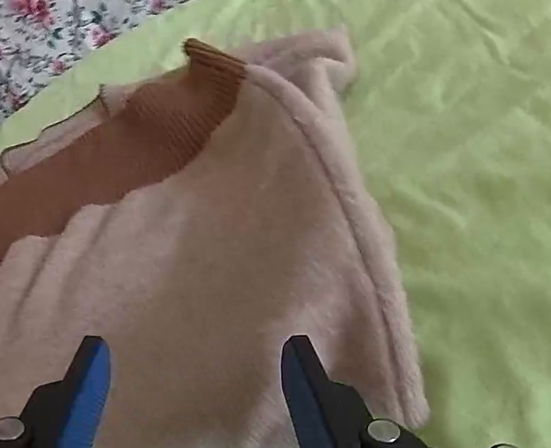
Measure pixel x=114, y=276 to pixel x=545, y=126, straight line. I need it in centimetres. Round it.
23 centimetres.

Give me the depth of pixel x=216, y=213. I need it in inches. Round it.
9 inches.

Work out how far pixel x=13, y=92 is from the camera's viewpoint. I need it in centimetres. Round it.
46 centimetres.

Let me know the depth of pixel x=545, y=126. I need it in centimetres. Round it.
17 centimetres.

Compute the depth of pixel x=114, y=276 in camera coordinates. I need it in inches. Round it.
9 inches.

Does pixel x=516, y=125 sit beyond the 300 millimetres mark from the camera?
No.

